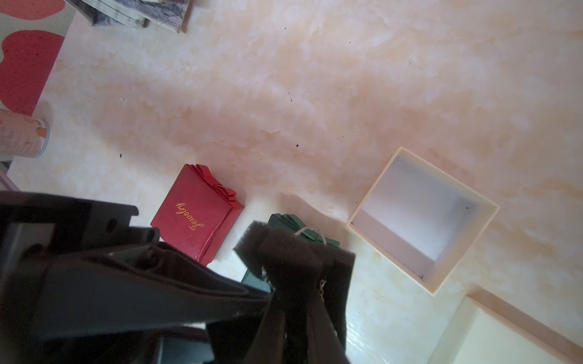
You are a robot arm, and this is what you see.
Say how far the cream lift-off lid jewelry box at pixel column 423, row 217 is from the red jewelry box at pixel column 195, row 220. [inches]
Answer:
9.4 in.
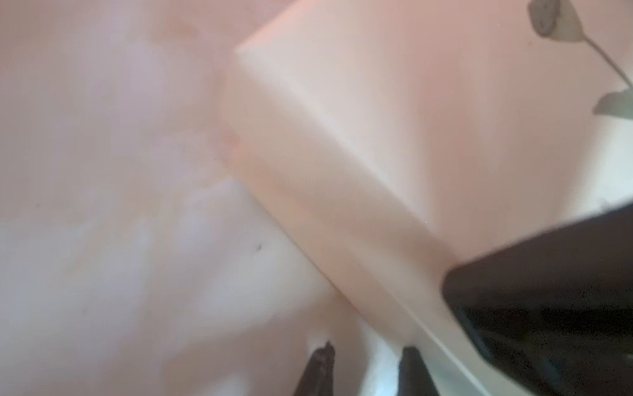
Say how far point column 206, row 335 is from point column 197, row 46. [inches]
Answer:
2.6 in.
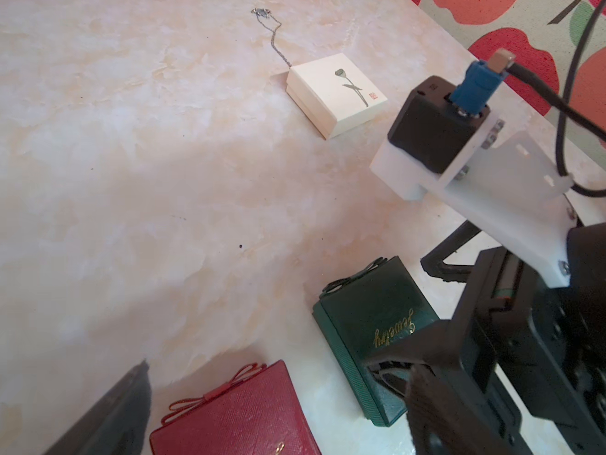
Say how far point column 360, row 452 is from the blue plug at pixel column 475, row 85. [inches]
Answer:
9.1 in.
